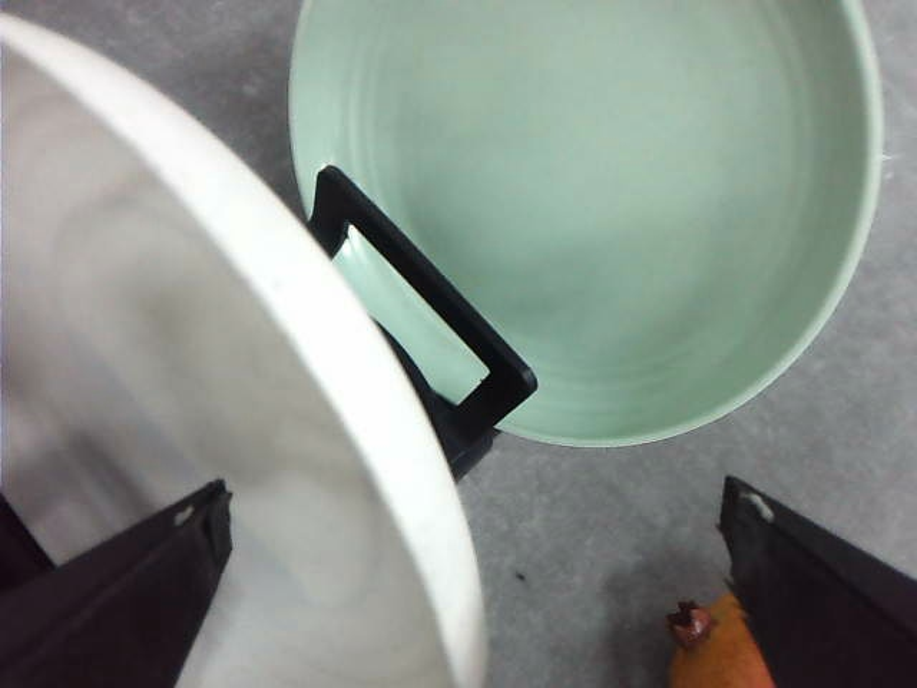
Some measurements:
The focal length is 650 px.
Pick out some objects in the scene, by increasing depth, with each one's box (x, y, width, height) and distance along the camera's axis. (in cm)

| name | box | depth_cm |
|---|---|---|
| light green plate | [291, 0, 590, 446] | 22.2 |
| orange pomegranate | [668, 593, 107, 95] | 23.6 |
| black plastic clip | [308, 166, 229, 313] | 26.0 |

